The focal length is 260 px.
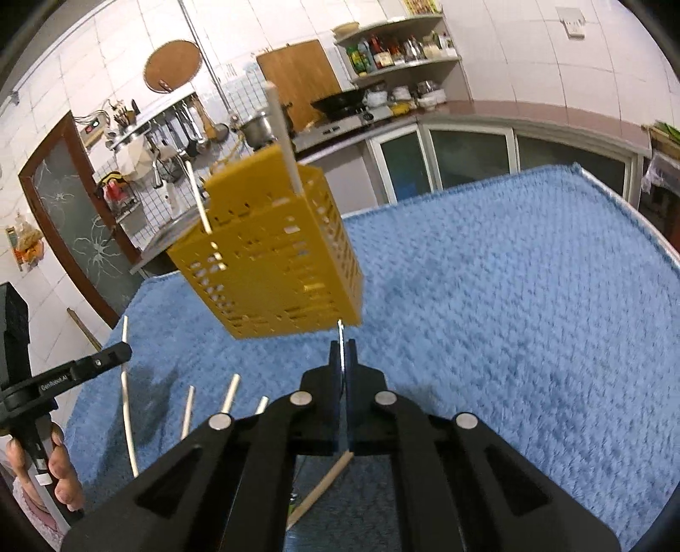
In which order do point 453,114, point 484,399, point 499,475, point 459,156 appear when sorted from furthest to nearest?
point 459,156 → point 453,114 → point 484,399 → point 499,475

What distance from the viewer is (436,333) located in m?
0.201

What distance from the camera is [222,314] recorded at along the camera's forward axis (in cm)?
25.5

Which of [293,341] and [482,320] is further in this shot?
[293,341]

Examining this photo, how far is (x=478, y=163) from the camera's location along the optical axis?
3.227ft

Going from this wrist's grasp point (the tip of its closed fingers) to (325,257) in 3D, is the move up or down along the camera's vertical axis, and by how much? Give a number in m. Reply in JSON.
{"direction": "up", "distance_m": 0.052}

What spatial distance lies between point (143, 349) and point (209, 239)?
311 millimetres

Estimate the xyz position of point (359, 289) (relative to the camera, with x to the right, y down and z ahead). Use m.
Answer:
(0.018, 0.011, 0.260)

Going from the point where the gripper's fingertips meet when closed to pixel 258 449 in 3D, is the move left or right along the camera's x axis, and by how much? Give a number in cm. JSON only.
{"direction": "left", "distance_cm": 2.2}

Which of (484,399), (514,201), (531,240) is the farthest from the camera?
(514,201)

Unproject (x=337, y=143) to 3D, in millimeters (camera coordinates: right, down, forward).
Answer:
(-15, -590, 1031)

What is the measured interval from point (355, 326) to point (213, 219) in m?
0.192

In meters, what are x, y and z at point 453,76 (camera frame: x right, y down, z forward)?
(0.733, -1.319, 1.204)

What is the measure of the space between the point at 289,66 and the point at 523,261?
167.8 cm

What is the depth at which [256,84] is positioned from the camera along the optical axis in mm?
1181

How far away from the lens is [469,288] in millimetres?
222

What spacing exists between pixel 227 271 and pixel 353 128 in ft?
3.672

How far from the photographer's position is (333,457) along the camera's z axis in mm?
150

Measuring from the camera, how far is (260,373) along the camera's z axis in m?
0.231

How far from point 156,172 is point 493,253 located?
1.345 m

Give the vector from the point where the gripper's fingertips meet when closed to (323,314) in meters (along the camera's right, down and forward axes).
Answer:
(-0.017, -0.004, 0.107)

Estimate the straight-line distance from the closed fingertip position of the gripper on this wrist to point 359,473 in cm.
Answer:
9.2

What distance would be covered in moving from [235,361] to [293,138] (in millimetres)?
1098

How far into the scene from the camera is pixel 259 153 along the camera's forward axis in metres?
0.225

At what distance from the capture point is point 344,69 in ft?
4.371

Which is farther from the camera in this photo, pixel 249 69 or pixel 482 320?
pixel 249 69

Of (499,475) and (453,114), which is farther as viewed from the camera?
(453,114)
